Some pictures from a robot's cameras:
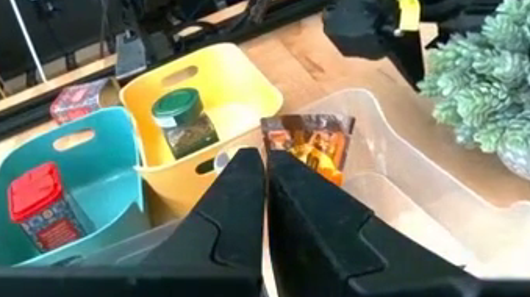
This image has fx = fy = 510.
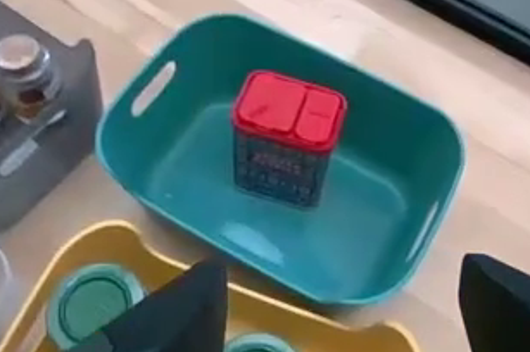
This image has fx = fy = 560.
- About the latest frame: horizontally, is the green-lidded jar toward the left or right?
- Left.
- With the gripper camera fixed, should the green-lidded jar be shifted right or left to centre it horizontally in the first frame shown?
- Right.
